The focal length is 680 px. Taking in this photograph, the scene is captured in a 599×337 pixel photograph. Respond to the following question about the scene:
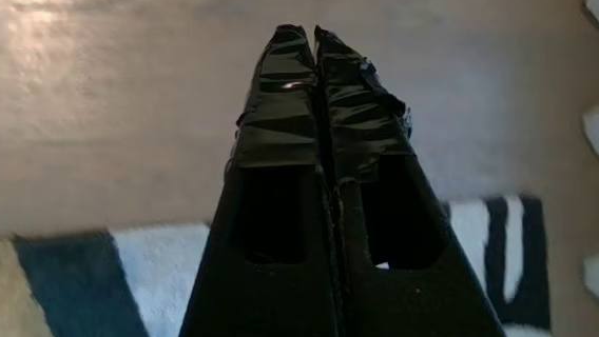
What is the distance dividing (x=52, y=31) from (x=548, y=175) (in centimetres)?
59.7

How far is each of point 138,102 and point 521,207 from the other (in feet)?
1.530

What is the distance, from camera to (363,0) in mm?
753

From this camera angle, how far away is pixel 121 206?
67.0 cm

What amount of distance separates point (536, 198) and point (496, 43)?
19.1 cm

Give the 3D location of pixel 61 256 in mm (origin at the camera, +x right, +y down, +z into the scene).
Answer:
(-231, 85, 652)

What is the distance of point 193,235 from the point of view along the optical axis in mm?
701

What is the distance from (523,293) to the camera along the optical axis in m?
0.836

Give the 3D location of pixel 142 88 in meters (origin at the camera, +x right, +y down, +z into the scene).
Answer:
(-0.159, -0.080, 0.673)

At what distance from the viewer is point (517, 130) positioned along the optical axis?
2.721 ft

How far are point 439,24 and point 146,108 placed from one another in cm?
35.3

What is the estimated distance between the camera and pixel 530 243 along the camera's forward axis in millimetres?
839

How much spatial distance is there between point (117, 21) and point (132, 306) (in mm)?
285

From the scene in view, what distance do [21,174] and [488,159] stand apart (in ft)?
1.704

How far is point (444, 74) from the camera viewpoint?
79.2cm

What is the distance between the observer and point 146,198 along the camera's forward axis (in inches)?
26.69

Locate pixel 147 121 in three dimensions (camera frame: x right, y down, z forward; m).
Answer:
(-0.155, -0.048, 0.676)

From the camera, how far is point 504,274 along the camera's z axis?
32.52 inches
